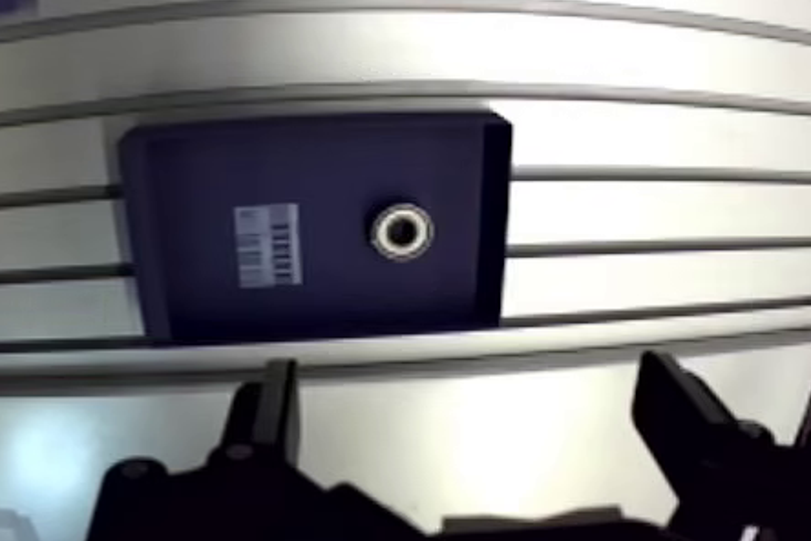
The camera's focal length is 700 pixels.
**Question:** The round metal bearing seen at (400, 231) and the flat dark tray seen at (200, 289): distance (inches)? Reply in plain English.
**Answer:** The distance from the round metal bearing seen at (400, 231) to the flat dark tray seen at (200, 289) is 4.9 inches.

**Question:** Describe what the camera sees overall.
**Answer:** A shallow rectangular tray sits on a pale surface with long dark grooves. Inside it are a small ring-shaped object and a label with stripes. Two dark gripper fingers reach in from the bottom of the view.

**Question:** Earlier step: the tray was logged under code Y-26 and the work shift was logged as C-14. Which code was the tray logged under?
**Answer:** Y-26

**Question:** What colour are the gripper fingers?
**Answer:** Black

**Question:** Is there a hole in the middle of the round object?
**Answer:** Yes, the round object has a hole in its centre.

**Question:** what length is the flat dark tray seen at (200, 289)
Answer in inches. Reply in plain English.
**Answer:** The longest visible dimension of the flat dark tray seen at (200, 289) is 8.3 inches.

